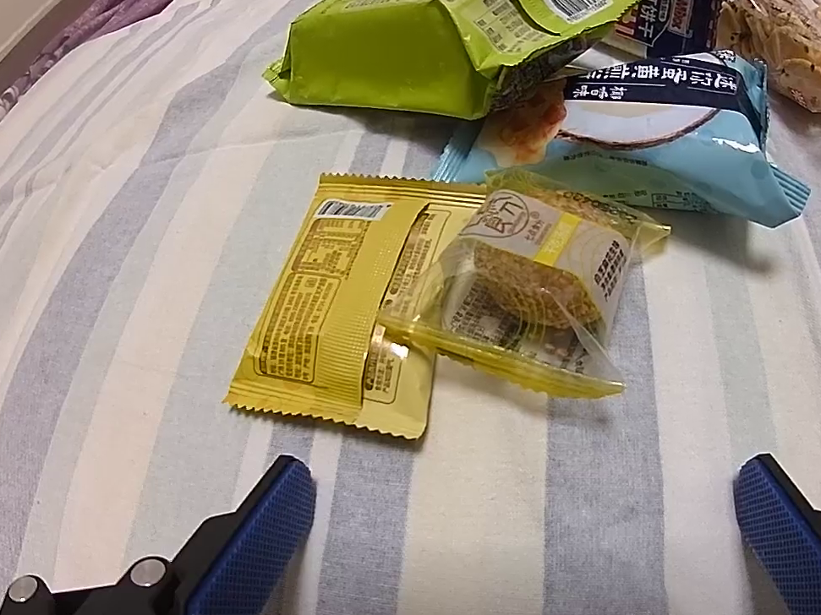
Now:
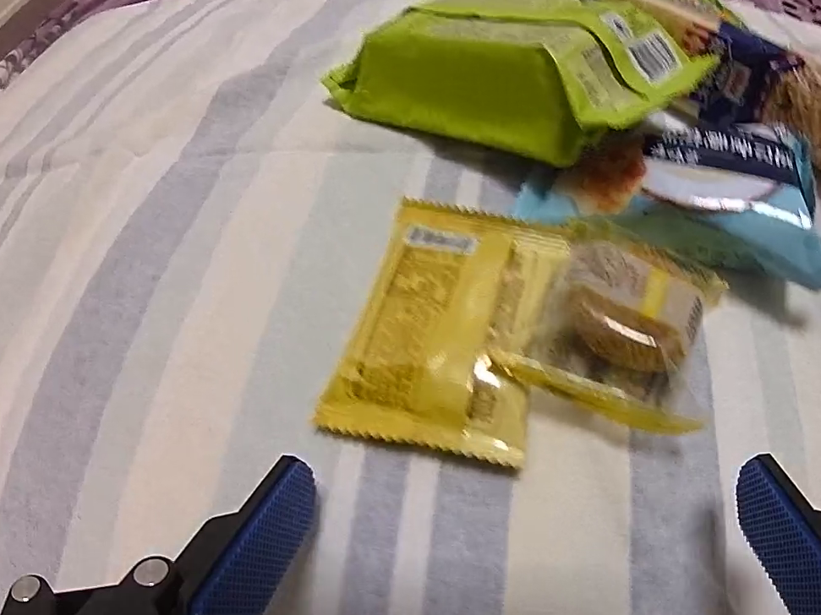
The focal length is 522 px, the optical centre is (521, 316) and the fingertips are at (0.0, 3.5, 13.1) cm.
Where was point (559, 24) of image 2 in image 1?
out of view
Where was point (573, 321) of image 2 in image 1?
[479, 279]
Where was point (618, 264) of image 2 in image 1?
[519, 213]
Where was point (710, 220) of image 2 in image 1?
[637, 156]
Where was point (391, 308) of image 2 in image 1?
[296, 283]
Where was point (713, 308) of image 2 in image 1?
[655, 255]
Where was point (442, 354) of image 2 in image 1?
[339, 324]
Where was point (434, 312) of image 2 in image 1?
[335, 283]
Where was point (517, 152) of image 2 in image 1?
[432, 112]
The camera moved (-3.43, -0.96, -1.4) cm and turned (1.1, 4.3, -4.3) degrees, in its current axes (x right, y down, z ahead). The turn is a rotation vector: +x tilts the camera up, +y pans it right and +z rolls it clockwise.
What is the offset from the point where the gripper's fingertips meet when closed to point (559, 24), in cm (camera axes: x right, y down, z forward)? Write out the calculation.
Match in image 1: out of view, so can't triangulate
Depth: about 16.0 cm
Right of the camera: about 1.3 cm
Down from the camera: about -10.1 cm
From the fingertips = (right, down, depth) - fingertips = (1.3, -10.1, 16.0) - (0.0, 3.5, 13.1) = (1.3, -13.6, 2.9) cm
Between the fingers? no
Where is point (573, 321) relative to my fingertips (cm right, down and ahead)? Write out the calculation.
Match in image 1: (479, 279)
Lens distortion: small
With the camera's turn undone = (479, 279) rotated by (-1.1, -4.3, 4.3) degrees = (442, 284)
Parallax in x = 442 - 573 = -131 px
Pixels from centre = 442 - 521 = -79 px
Depth = (focal length * move right - pixels from centre * move ahead) / parallax = (522 * (-3.43) - (-79) * (-1.4)) / (-131) = (-1790.46 - 110.6) / (-131) = -1901.06 / (-131) = 14.5 cm
Right of the camera = (x - centre x) * depth / focal length = (573 - 521) * 14.5 / 522 = 1.4 cm
Down from the camera = (y - centre y) * depth / focal length = (321 - 316) * 14.5 / 522 = 0.1 cm
From the fingertips = (right, down, depth) - fingertips = (1.4, 0.1, 14.5) - (0.0, 3.5, 13.1) = (1.4, -3.4, 1.4) cm
Between the fingers? no
